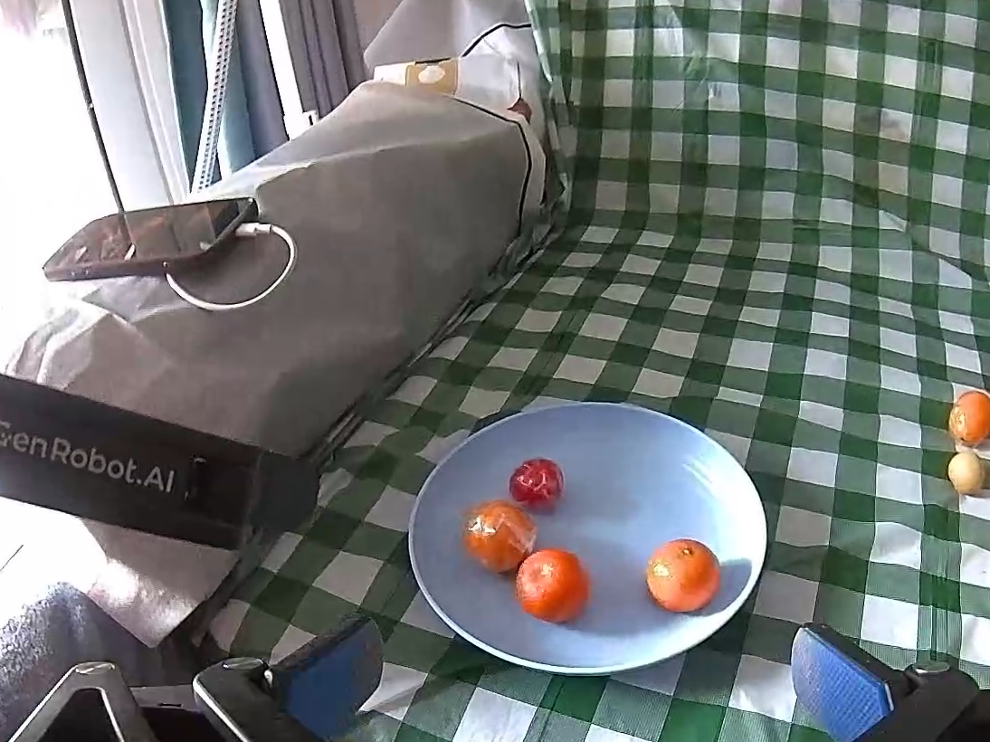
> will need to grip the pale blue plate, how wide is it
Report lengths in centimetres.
19.4 centimetres
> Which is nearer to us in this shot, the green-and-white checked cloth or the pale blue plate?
the pale blue plate
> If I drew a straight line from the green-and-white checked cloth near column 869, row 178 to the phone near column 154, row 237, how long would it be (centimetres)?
62.5 centimetres
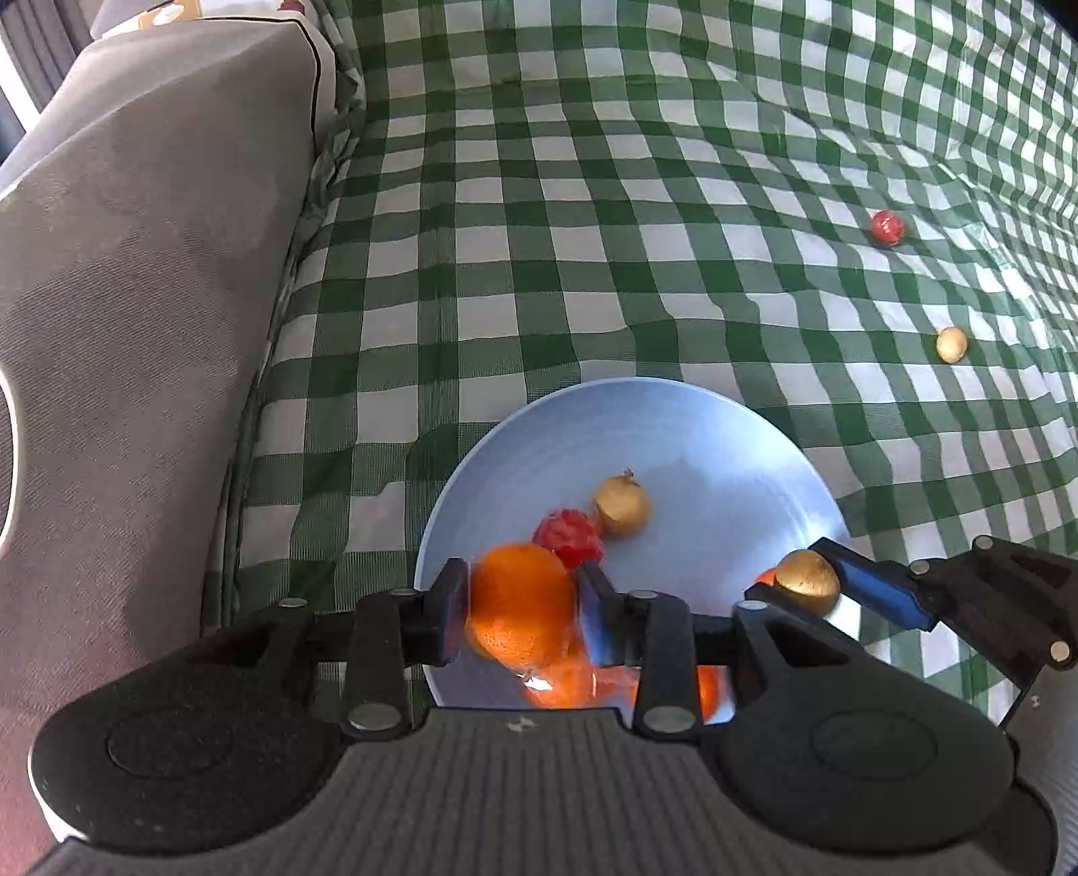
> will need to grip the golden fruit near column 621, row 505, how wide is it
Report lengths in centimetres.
2.4 centimetres
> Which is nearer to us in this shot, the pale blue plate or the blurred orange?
the blurred orange
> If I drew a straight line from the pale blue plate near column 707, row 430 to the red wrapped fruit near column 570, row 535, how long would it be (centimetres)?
8.9 centimetres
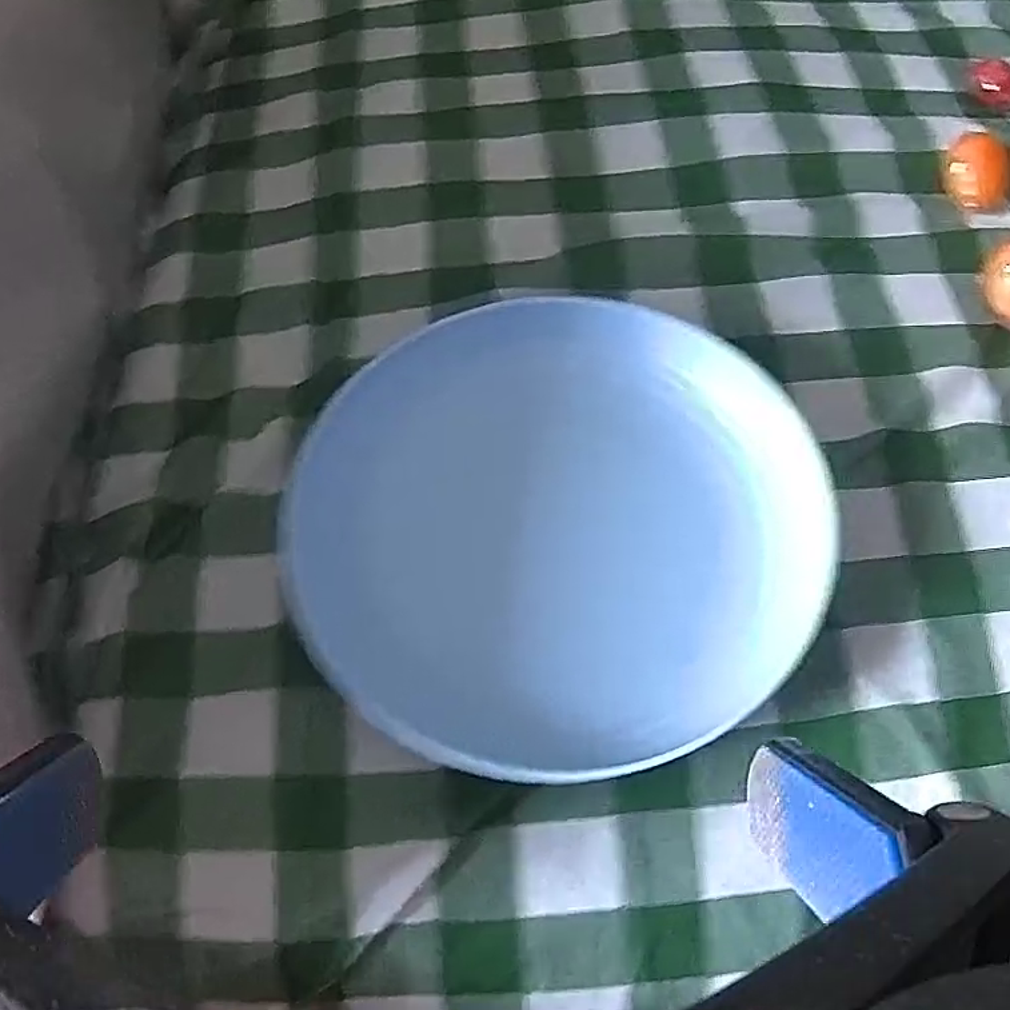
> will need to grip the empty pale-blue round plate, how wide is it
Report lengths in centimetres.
20.3 centimetres
